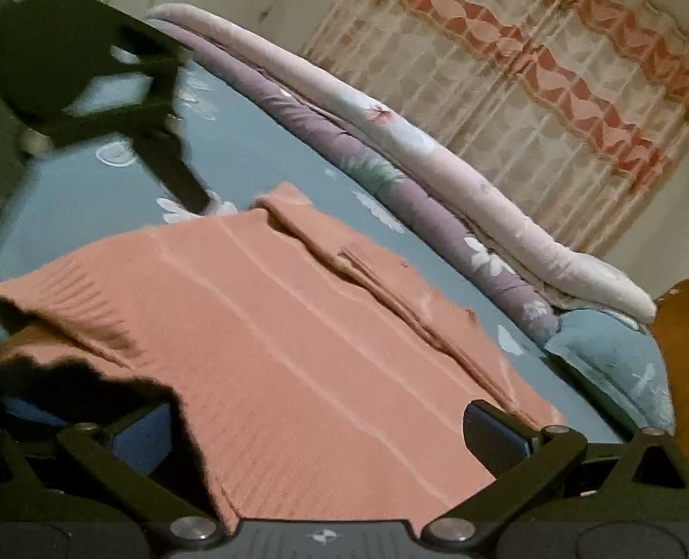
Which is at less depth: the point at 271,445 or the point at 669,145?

the point at 271,445

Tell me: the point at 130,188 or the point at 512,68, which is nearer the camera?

the point at 130,188

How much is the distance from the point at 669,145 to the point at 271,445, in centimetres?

287.4 cm

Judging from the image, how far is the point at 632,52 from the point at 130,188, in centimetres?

292.1 cm

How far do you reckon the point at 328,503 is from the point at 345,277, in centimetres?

29.7 cm

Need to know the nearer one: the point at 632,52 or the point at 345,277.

the point at 345,277

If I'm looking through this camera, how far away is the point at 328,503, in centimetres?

19.6 cm

